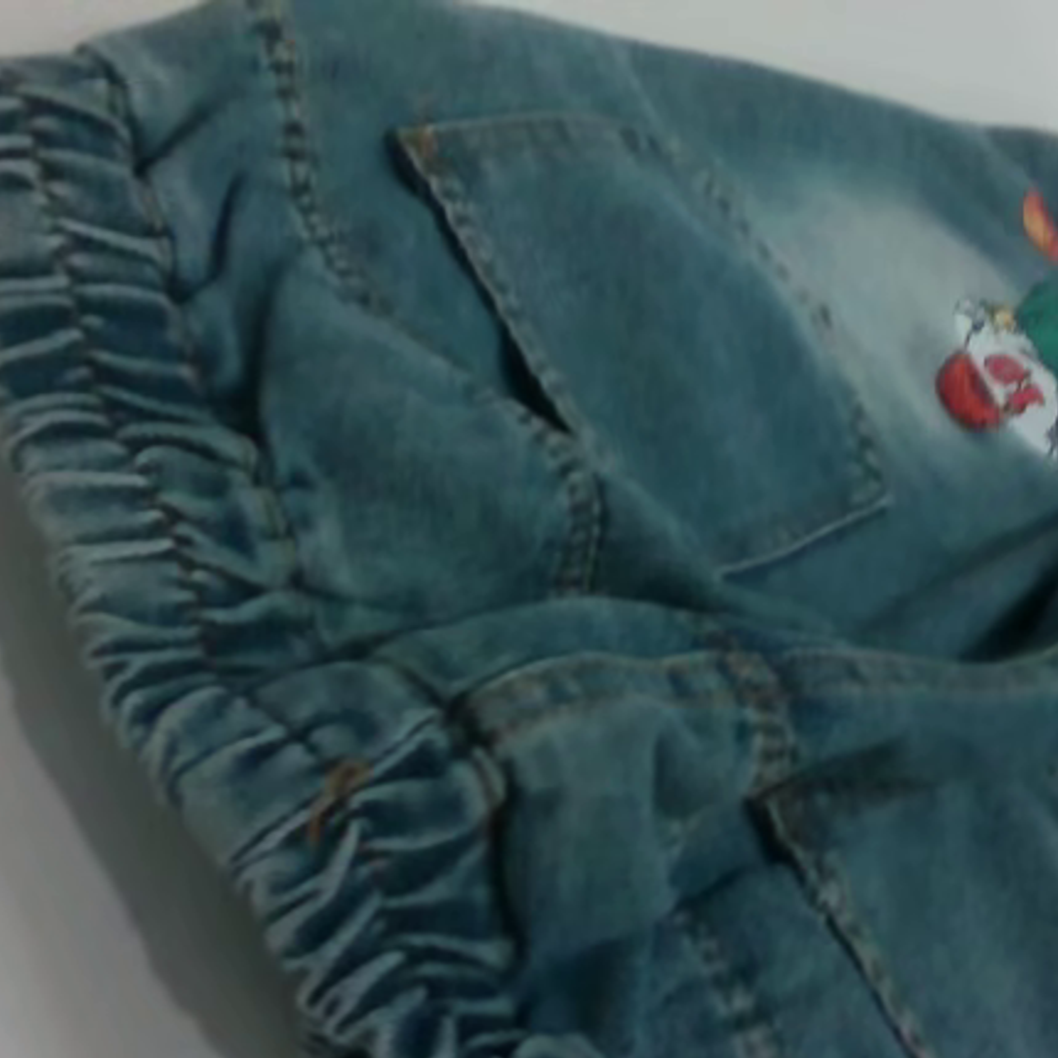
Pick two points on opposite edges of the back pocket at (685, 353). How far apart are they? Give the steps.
True span: about 12.0 cm
Endpoints: (550, 116), (796, 548)
Span in the image = sqrt((796 - 550)^2 + (548 - 116)^2) = 497 px
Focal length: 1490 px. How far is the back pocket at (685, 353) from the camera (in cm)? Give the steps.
Distance from the camera = focal length * true span / span in the image = 1490 * 12.0 / 497 = 36.0 cm
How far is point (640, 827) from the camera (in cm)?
26.7
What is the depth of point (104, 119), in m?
0.270
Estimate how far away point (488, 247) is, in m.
0.334
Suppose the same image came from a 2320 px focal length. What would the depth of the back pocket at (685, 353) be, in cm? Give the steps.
Distance from the camera = focal length * true span / span in the image = 2320 * 12.0 / 497 = 56.0 cm
